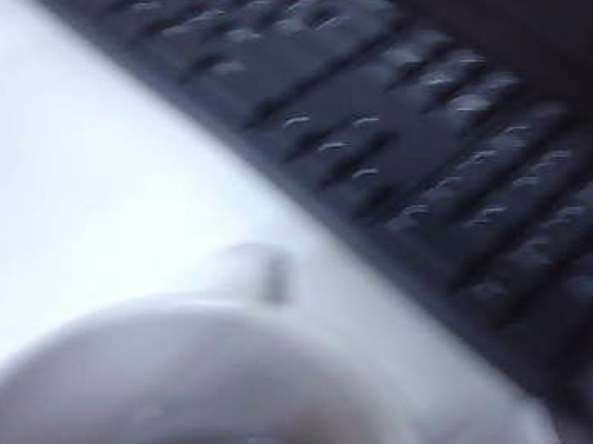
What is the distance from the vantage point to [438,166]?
28.1 centimetres

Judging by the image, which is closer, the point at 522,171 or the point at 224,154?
the point at 522,171

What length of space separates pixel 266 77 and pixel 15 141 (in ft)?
0.36

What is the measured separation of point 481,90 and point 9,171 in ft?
0.65

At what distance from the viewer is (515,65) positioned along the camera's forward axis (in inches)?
9.11

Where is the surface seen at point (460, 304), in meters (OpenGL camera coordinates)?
(0.054, -0.027, -0.248)

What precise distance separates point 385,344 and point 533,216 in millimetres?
69

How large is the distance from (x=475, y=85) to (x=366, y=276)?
0.299ft

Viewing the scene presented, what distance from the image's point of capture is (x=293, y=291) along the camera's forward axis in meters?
0.28

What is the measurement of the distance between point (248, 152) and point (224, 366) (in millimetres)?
157

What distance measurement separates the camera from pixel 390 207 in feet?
0.89

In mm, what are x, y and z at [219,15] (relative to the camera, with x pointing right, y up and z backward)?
(-34, 91, -336)

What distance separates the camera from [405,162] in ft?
0.93

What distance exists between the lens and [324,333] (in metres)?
0.27

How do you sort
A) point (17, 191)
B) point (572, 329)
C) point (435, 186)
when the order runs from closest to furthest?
1. point (572, 329)
2. point (435, 186)
3. point (17, 191)

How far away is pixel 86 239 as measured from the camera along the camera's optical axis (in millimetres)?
296

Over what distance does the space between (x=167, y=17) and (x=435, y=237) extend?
0.16 m

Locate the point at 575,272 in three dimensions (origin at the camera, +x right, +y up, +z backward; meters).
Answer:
(0.093, -0.017, -0.251)

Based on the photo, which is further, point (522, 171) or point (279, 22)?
point (279, 22)

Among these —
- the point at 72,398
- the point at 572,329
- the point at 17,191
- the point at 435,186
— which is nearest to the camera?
the point at 72,398

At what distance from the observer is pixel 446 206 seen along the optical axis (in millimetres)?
270

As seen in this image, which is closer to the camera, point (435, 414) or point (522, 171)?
point (435, 414)

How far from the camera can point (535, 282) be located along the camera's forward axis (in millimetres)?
249
